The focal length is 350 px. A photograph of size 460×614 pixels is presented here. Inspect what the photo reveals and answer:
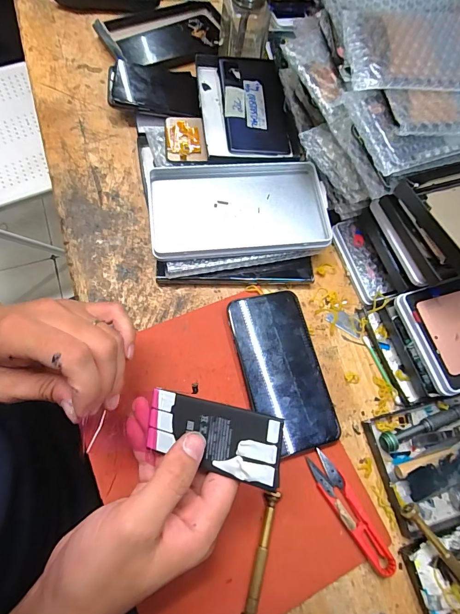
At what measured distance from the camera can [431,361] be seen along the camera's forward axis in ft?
1.045

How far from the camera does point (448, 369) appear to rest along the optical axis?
31.4 centimetres

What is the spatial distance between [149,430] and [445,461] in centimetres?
26.0

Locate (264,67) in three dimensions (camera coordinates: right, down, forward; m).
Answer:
(0.045, -0.308, 0.456)

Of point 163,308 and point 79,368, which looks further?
point 163,308

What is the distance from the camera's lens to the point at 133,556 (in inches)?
7.41

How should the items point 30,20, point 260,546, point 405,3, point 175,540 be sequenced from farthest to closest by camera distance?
point 30,20, point 405,3, point 260,546, point 175,540

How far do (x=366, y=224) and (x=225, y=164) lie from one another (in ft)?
0.536

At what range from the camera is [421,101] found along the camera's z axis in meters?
0.292

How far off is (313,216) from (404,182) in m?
0.096

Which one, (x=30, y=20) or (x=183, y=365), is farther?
(x=30, y=20)

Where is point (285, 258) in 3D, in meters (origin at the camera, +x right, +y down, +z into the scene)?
(0.058, -0.051, 0.369)

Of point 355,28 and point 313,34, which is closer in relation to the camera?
point 355,28

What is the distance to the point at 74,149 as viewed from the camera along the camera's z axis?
411 mm

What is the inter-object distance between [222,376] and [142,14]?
1.691ft

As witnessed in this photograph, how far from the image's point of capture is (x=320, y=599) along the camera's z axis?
0.918ft

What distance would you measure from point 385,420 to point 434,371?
0.063 meters

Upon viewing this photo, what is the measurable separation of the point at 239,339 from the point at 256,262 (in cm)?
8.3

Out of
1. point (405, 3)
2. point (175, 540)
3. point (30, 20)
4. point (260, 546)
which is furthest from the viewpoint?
point (30, 20)

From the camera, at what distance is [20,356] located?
0.217 metres

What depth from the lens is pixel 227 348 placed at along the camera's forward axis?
340 mm

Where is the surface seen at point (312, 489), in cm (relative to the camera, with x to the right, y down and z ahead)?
(7.1, 15.6, 30.4)

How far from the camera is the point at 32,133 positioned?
0.767 m
